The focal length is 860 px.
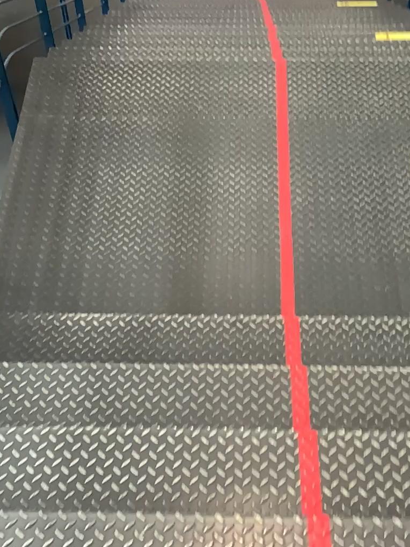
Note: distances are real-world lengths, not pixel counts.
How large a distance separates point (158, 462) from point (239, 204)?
144cm

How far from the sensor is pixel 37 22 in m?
4.40

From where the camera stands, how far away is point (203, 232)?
10.8 feet

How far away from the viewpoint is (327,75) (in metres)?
3.95

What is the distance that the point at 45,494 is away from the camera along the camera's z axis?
6.77ft

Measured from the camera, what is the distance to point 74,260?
3204 millimetres

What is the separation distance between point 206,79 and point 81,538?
2.45 meters

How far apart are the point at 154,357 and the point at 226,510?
767 millimetres

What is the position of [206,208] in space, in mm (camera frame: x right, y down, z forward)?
(8, -258, 3374)

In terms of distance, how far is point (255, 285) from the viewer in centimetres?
311

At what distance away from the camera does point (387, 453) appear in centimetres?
222

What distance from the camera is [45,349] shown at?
8.94ft

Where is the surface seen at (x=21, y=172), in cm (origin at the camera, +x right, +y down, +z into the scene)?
(-75, -41, 350)

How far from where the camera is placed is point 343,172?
347 cm

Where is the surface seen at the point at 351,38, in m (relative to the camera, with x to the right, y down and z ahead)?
(0.78, -1.25, 4.52)

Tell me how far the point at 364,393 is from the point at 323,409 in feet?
0.49
